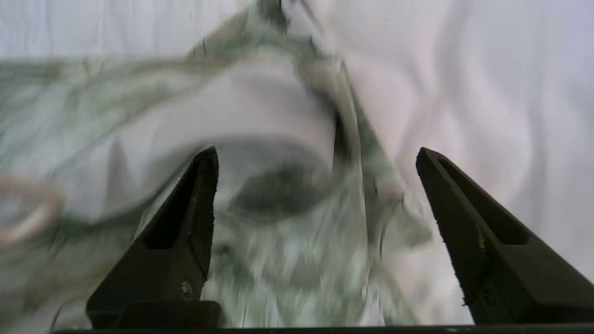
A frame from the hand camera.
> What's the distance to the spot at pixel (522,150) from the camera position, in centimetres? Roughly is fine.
18 centimetres
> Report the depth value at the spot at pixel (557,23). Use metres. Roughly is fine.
0.17 metres
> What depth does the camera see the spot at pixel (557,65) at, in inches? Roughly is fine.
7 inches
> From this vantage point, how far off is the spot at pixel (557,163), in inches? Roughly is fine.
7 inches
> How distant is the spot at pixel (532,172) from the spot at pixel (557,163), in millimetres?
16 millimetres
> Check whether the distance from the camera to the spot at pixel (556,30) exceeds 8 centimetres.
yes
